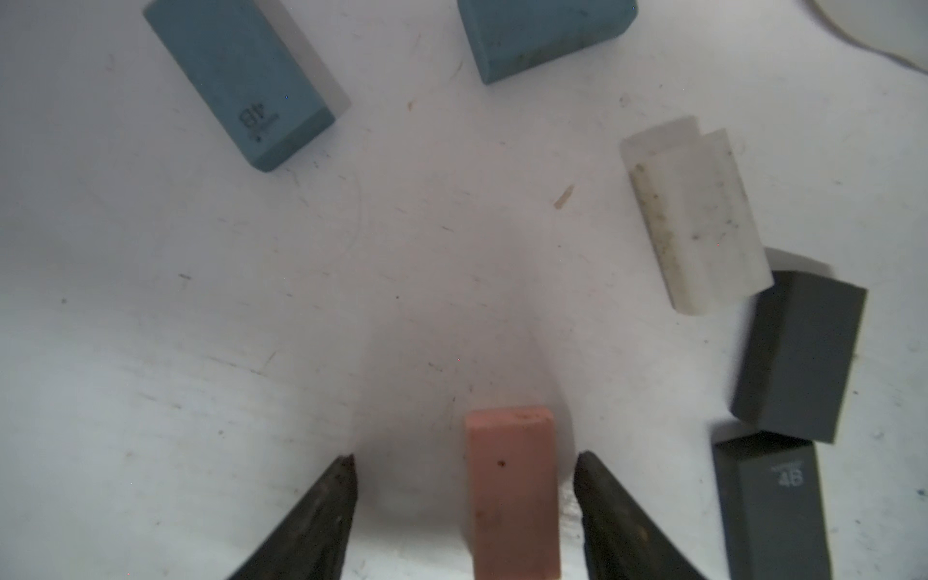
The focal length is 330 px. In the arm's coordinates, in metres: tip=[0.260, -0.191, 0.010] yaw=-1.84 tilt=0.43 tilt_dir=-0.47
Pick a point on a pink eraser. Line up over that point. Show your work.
Pink eraser: at (510, 436)
Going straight down, the gripper lands at: (462, 467)
Gap right in the picture ≈ 0.012 m
Gap up in the picture ≈ 0.012 m
Picture right, in the arm's axes = (cos(yaw), sin(yaw)) = (cos(-1.84), sin(-1.84)) = (-0.266, -0.964)
Picture up, in the arm's axes = (-sin(yaw), cos(yaw)) = (0.964, -0.266)
Move = gap right · picture right + gap up · picture up = 0.012 · (-0.266, -0.964) + 0.012 · (0.964, -0.266) = (0.008, -0.015) m
Goal = tip + move = (0.260, -0.191) + (0.008, -0.015) = (0.268, -0.206) m
Length of the move = √(0.008² + (-0.015)²) = 0.017 m
Lined up to begin with (within 0.02 m)? 0.017 < 0.02, so yes
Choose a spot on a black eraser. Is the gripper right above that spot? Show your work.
Black eraser: at (797, 359)
Going straight down, the gripper lands at: (462, 467)
Gap right in the picture ≈ 0.096 m
Gap up in the picture ≈ 0.029 m
Picture right, in the arm's axes = (cos(yaw), sin(yaw)) = (cos(-1.84), sin(-1.84)) = (-0.266, -0.964)
Picture up, in the arm's axes = (-sin(yaw), cos(yaw)) = (0.964, -0.266)
Move = gap right · picture right + gap up · picture up = 0.096 · (-0.266, -0.964) + 0.029 · (0.964, -0.266) = (0.002, -0.100) m
Goal = tip + move = (0.260, -0.191) + (0.002, -0.100) = (0.262, -0.291) m
Length of the move = √(0.002² + (-0.100)²) = 0.100 m
Lined up (within 0.02 m)? 0.100 ≥ 0.02, so no
